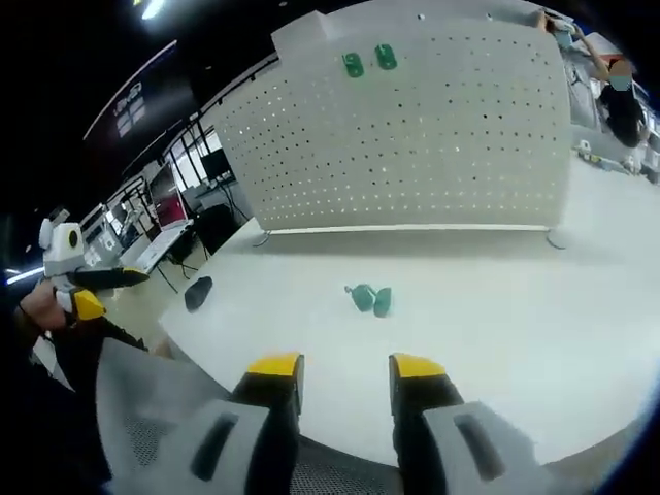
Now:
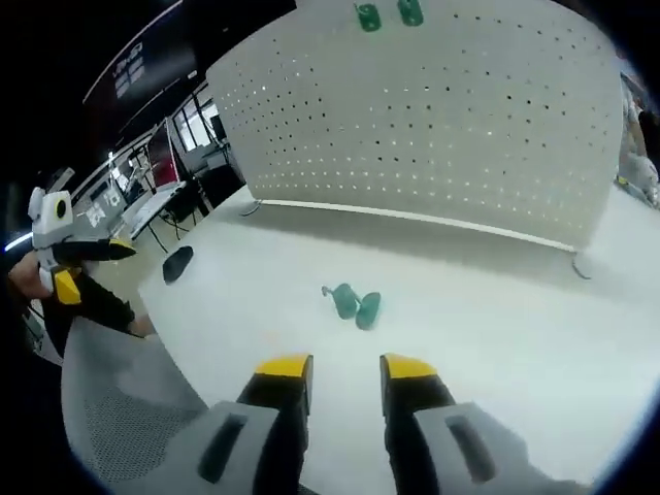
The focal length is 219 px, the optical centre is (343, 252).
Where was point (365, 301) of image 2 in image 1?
[380, 294]
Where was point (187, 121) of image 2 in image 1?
[175, 162]
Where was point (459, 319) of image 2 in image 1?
[455, 298]
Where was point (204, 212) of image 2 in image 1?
[210, 249]
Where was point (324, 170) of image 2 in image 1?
[327, 198]
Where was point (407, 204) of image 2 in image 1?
[400, 218]
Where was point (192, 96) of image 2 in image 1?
[179, 137]
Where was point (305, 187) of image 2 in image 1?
[312, 214]
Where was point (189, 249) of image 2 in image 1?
[207, 279]
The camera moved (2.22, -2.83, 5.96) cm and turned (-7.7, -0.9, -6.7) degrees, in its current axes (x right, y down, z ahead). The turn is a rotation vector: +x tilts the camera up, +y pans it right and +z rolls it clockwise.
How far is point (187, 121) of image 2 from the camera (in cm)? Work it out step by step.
Same point in image 1: (175, 162)
Lens distortion: too large to triangulate
Depth ≈ 393.0 cm
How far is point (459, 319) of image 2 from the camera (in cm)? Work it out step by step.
Same point in image 1: (455, 298)
Lens distortion: too large to triangulate
Depth ≈ 20.1 cm
